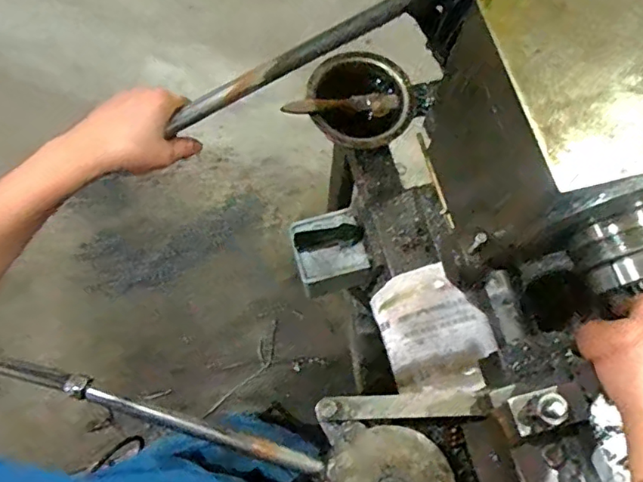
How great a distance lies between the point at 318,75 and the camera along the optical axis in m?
0.670

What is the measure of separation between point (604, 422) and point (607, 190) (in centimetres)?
18.0

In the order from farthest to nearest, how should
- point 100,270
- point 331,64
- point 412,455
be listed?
point 100,270 → point 331,64 → point 412,455

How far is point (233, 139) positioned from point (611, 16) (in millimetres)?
1192

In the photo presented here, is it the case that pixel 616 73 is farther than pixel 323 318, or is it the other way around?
pixel 323 318

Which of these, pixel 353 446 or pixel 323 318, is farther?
pixel 323 318

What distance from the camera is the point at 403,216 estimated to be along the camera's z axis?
2.236ft

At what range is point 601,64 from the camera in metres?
0.393

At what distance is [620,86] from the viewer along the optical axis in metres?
0.387

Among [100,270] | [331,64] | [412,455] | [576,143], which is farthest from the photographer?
[100,270]

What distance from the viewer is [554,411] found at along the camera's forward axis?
0.347 meters

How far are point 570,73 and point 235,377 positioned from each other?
1.081 metres

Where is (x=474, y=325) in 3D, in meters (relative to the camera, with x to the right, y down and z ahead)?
(0.171, 0.095, 0.591)

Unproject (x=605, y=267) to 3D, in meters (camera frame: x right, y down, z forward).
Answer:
(0.218, 0.021, 0.406)

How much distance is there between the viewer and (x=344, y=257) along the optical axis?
0.719m

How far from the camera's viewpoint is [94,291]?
51.34 inches

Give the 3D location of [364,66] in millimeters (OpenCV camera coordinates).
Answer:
(55, -222, 675)

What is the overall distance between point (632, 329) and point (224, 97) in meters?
0.371

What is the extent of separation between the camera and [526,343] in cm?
48.5

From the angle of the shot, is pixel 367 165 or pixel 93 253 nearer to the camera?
pixel 367 165

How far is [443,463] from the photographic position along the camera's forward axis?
41.7 cm

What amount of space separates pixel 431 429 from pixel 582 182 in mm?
236

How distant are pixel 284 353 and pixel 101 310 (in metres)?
0.457
